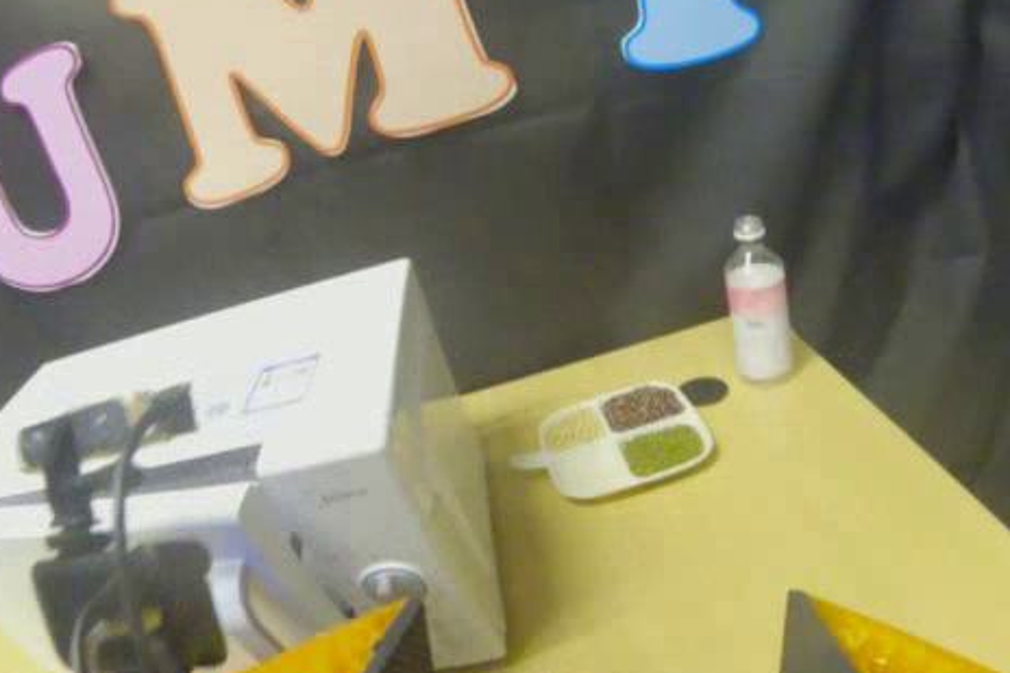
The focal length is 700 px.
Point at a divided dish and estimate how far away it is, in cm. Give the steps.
Pixel: (627, 436)
Edges: (537, 468), (700, 415)
Span in the image = sqrt((700 - 537)**2 + (468 - 415)**2) = 171 px
Physical span ~ 16.3 cm
Distance = focal length * physical span / span in the image = 700 * 16.3 / 171 = 66.7 cm
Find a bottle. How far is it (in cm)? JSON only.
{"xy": [756, 301], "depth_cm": 63.4}
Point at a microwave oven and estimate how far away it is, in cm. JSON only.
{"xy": [290, 436], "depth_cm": 33.8}
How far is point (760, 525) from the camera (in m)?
0.515
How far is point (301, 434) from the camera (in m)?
0.338
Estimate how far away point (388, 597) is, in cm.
35.8
